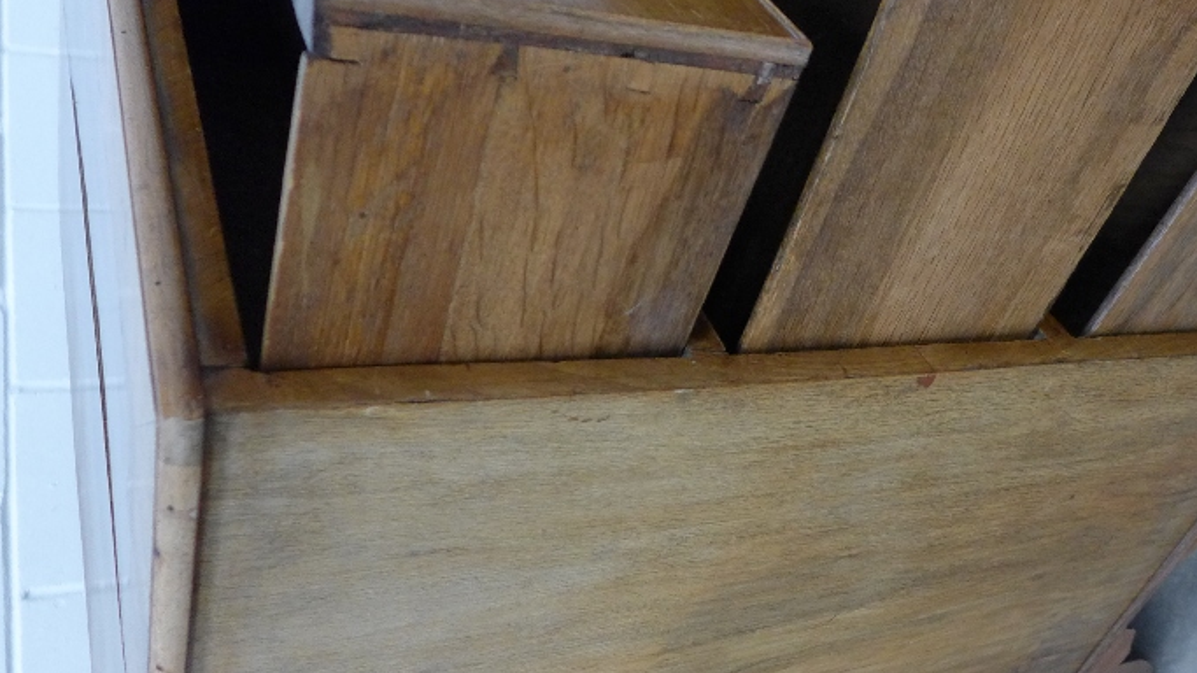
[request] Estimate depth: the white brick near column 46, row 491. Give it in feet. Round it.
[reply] Approx. 6 ft.
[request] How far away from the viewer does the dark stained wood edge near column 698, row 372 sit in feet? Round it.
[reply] Approx. 3 ft.
